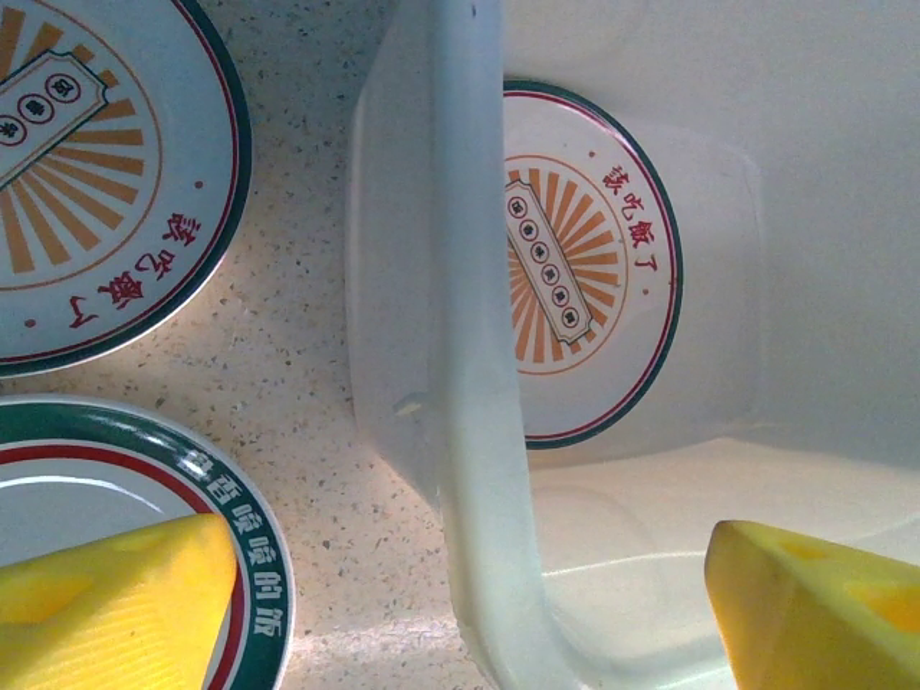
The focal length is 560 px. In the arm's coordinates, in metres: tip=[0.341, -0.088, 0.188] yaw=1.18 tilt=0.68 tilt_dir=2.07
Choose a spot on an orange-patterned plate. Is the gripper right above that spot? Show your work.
Orange-patterned plate: at (86, 187)
Where the gripper would land: (467, 549)
Offset right in the image ≈ -0.081 m
Offset up in the image ≈ 0.100 m
Image right, in the arm's axes = (cos(yaw), sin(yaw)) = (cos(1.18), sin(1.18)) = (0.381, 0.925)
Image up, in the arm's axes = (-sin(yaw), cos(yaw)) = (-0.925, 0.381)
Move = offset right × image right + offset up × image up = -0.081 × (0.381, 0.925) + 0.100 × (-0.925, 0.381) = (-0.123, -0.037) m
Goal = tip + move = (0.341, -0.088) + (-0.123, -0.037) = (0.218, -0.125) m
Distance to move = √((-0.123)² + (-0.037)²) = 0.128 m
Lined up (within 0.02 m)? 0.128 ≥ 0.02, so no
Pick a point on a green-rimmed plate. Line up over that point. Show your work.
Green-rimmed plate: at (144, 475)
Where the gripper would land: (467, 549)
Offset right in the image ≈ -0.060 m
Offset up in the image ≈ -0.013 m (measured in the arm's xy plane; from this camera angle, the point appears above the landing spot)
Image right, in the arm's axes = (cos(yaw), sin(yaw)) = (cos(1.18), sin(1.18)) = (0.381, 0.925)
Image up, in the arm's axes = (-sin(yaw), cos(yaw)) = (-0.925, 0.381)
Move = offset right × image right + offset up × image up = -0.060 × (0.381, 0.925) + (-0.013) × (-0.925, 0.381) = (-0.011, -0.060) m
Goal = tip + move = (0.341, -0.088) + (-0.011, -0.060) = (0.330, -0.148) m
Distance to move = √((-0.011)² + (-0.060)²) = 0.061 m
Lined up before the move (within 0.02 m)? 0.061 ≥ 0.02, so no
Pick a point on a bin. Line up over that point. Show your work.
Bin: at (820, 259)
Where the gripper would land: (467, 549)
Offset right in the image ≈ 0.306 m
Offset up in the image ≈ 0.096 m
Image right, in the arm's axes = (cos(yaw), sin(yaw)) = (cos(1.18), sin(1.18)) = (0.381, 0.925)
Image up, in the arm's axes = (-sin(yaw), cos(yaw)) = (-0.925, 0.381)
Move = offset right × image right + offset up × image up = 0.306 × (0.381, 0.925) + 0.096 × (-0.925, 0.381) = (0.028, 0.320) m
Goal = tip + move = (0.341, -0.088) + (0.028, 0.320) = (0.369, 0.232) m
Distance to move = √(0.028² + 0.320²) = 0.321 m
Lined up before the move (within 0.02 m)? 0.321 ≥ 0.02, so no
